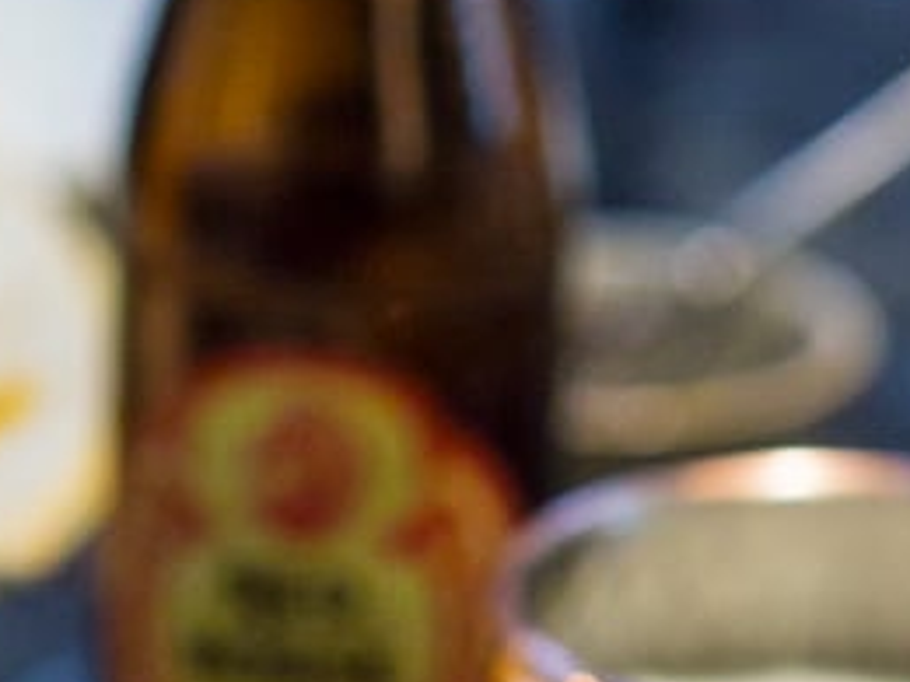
Q: Distance of the blurred oval dish at (708, 344) from the lens?
A: 109.2 centimetres
Q: Between the spot at pixel (726, 292) and the spot at pixel (502, 131), which is at greater depth?
A: the spot at pixel (726, 292)
Q: dist the blurred oval dish at (708, 344) to the spot at pixel (712, 99)?
A: 19.2 centimetres
Q: Find the distance between the spot at pixel (180, 351) and the camera.
A: 85.4 centimetres
Q: What's the spatial distance between the spot at pixel (180, 351) and the spot at pixel (726, 292)?
A: 26.7 centimetres
Q: Distance of the spot at pixel (712, 99) from the lens?
A: 126.9 centimetres
